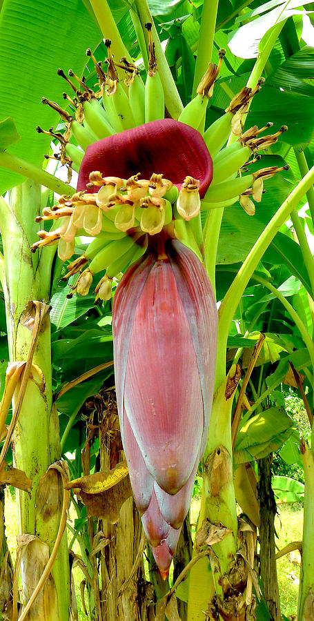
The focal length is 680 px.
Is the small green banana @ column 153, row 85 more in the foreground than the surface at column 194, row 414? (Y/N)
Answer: N
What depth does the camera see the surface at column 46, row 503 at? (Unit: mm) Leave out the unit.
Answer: 913
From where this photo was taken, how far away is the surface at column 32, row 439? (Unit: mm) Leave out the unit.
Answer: 922
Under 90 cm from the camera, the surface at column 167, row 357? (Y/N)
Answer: Y
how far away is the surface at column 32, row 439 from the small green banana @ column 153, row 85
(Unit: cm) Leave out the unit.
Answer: 50.9
